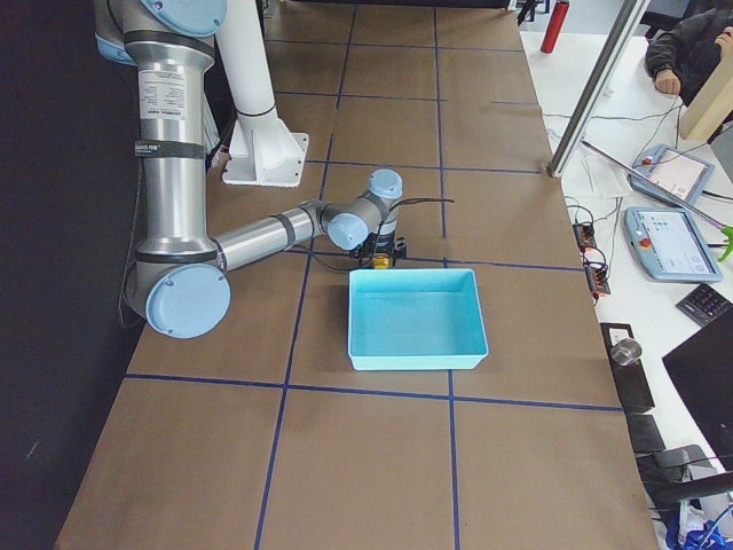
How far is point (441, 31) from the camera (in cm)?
201.6
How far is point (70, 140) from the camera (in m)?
0.895
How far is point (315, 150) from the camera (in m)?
1.521
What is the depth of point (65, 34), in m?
0.845
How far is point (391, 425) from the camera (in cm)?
97.3
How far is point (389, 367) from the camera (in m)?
1.028
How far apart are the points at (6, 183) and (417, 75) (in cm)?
151.0
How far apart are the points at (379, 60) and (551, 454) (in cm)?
166.2
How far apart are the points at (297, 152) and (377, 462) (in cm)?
102.0
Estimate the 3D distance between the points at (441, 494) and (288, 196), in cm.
96.1
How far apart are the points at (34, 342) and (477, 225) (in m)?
1.153
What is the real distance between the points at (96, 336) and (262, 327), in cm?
41.2
